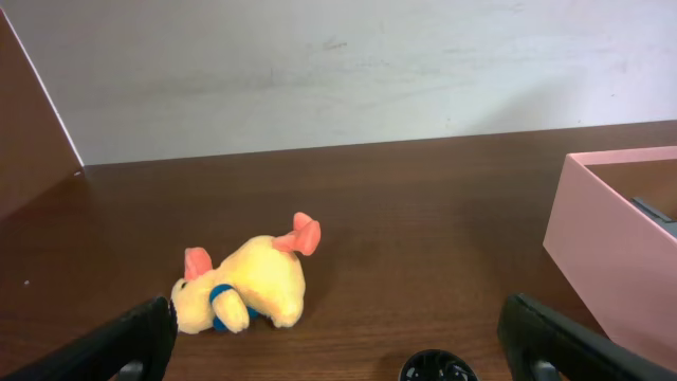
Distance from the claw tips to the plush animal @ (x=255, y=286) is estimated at twenty-one centimetres.
